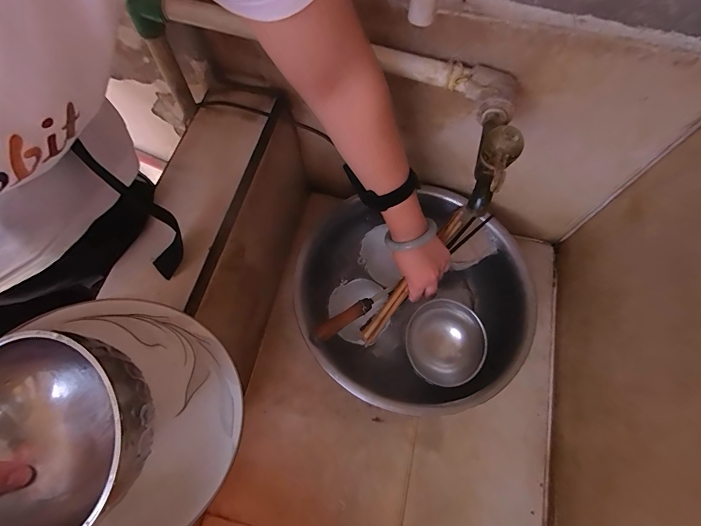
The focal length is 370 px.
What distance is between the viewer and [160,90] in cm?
60.1

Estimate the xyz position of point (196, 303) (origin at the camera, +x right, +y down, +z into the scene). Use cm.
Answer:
(-17.0, 4.5, 40.9)

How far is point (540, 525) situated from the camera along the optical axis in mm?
527

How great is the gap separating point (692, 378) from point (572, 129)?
1.017 feet

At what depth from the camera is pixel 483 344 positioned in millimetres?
516

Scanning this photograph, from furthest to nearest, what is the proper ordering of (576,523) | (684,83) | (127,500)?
(576,523) → (684,83) → (127,500)

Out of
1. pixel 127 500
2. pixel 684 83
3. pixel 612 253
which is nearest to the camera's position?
pixel 127 500

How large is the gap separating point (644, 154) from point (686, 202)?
0.314ft

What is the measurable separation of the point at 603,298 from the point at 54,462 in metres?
0.620

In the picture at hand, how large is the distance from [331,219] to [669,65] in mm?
494

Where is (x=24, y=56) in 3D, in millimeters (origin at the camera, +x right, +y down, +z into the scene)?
(-156, -98, 177)

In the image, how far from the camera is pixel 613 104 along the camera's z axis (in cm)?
43.4

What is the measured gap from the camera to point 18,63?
177 millimetres

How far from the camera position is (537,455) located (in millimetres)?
557

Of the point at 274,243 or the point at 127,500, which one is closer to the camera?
the point at 127,500

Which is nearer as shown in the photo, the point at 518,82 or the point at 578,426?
the point at 518,82

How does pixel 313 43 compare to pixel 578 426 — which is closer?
pixel 313 43

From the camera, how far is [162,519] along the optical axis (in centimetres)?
28.4

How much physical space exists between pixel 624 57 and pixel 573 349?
1.249 feet

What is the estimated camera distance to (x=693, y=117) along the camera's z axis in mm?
414

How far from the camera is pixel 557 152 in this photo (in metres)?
0.514

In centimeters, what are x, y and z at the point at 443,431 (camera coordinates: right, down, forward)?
(14.4, 26.1, 57.5)

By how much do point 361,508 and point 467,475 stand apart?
0.164m
